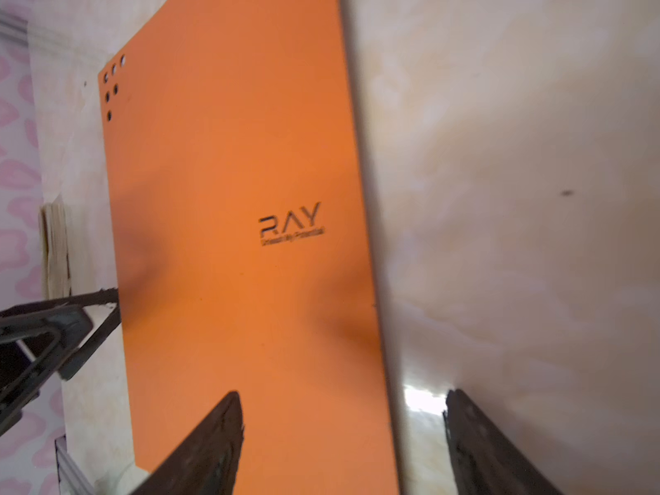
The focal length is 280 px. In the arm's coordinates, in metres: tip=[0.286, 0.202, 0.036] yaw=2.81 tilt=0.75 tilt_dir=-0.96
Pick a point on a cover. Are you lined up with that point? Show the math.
Cover: at (227, 171)
Spot straight below the gripper: (366, 383)
Gap right in the image ~ -0.084 m
Gap up in the image ~ 0.086 m
Image right, in the arm's axes = (cos(yaw), sin(yaw)) = (cos(2.81), sin(2.81)) = (-0.946, 0.326)
Image up, in the arm's axes = (-sin(yaw), cos(yaw)) = (-0.326, -0.946)
Move = gap right * image right + gap up * image up = -0.084 * (-0.946, 0.326) + 0.086 * (-0.326, -0.946) = (0.051, -0.109) m
New position = tip + move = (0.286, 0.202) + (0.051, -0.109) = (0.337, 0.093) m
Distance to move = sqrt(0.051**2 + (-0.109)**2) = 0.120 m
Lined up (within 0.02 m)? 0.120 >= 0.02, so no
